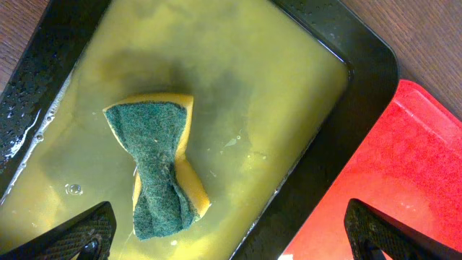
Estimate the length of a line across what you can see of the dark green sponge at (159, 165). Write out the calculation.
True size ≈ 8.8 cm
Edge pixels: (143, 102), (176, 232)
Apparent size = √((176 - 143)² + (232 - 102)²) = 134 px
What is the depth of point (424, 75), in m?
0.204
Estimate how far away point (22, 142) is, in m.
0.148
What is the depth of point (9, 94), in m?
0.117
